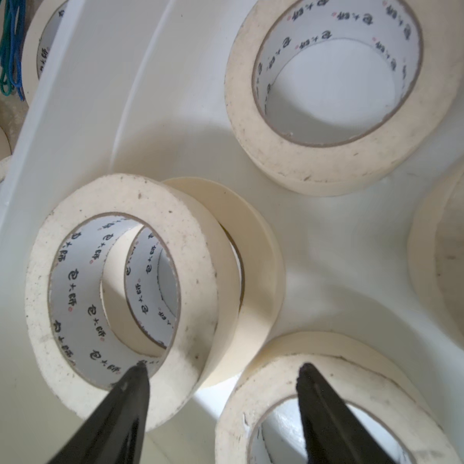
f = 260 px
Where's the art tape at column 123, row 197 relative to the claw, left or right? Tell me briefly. Left, as far as I can tell.
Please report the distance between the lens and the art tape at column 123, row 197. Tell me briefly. Approximately 128 mm.
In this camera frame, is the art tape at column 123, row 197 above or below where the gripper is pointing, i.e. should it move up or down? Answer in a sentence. I'd say up.
